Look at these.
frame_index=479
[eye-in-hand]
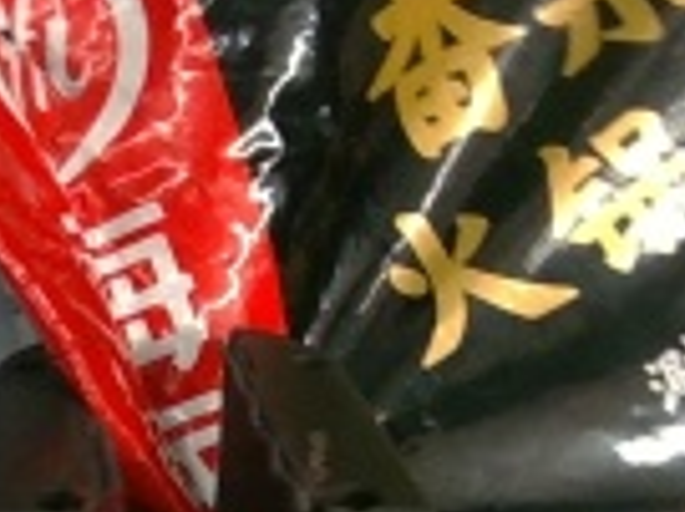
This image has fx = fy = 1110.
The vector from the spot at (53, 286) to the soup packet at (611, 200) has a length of 5 centimeters.
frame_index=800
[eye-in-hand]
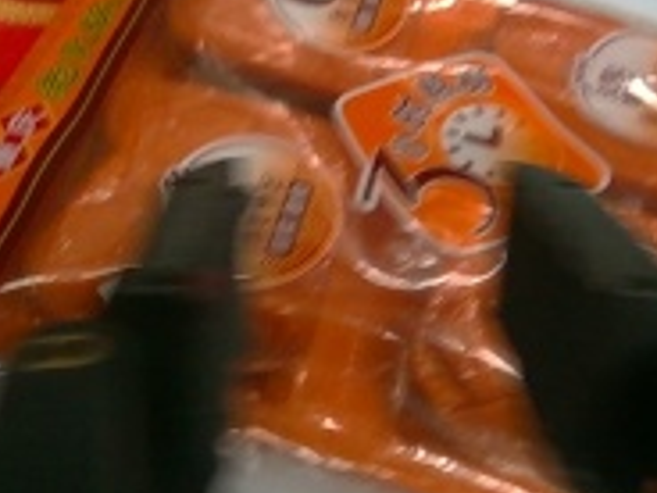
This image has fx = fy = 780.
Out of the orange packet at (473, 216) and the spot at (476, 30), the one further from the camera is the spot at (476, 30).
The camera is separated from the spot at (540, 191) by 10 centimeters.
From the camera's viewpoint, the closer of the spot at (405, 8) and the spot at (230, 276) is the spot at (230, 276).
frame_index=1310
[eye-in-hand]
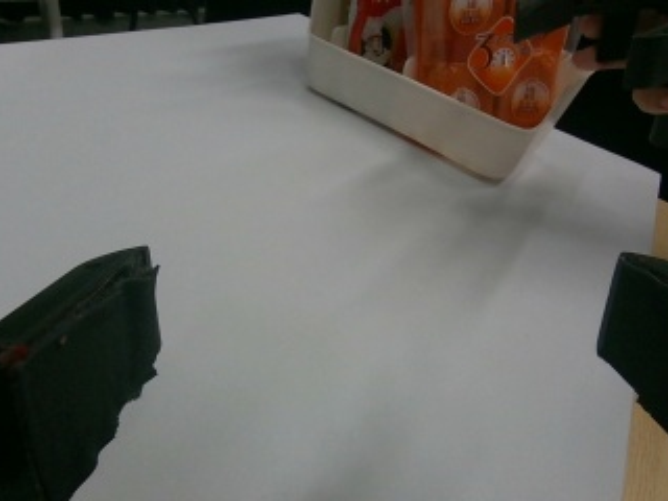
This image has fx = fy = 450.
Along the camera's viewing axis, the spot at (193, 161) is 30 centimeters out.
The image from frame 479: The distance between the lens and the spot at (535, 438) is 10 centimeters.
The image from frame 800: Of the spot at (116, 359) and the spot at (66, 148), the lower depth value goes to the spot at (116, 359).
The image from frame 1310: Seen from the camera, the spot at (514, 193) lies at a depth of 37 centimeters.
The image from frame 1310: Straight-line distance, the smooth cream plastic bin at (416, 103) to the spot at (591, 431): 27 centimeters.
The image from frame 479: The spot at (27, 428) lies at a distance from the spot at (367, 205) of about 4 centimeters.
